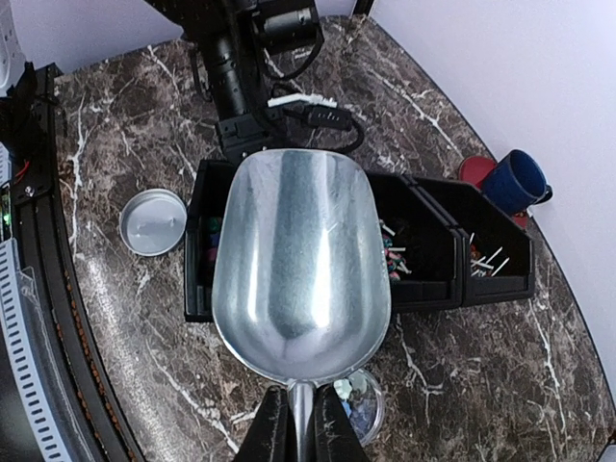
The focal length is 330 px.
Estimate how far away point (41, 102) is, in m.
0.406
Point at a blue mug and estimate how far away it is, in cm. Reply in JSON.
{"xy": [516, 185], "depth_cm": 40.7}
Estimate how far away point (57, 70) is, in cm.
46.3
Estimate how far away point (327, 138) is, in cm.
48.3
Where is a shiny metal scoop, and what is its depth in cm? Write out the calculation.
Location: (302, 300)
Edges: (213, 305), (390, 305)
Size in the image = 390 - 213 = 177 px
Physical size: about 5.5 cm
Depth = focal length * physical size / size in the image = 330 * 5.5 / 177 = 10.3 cm
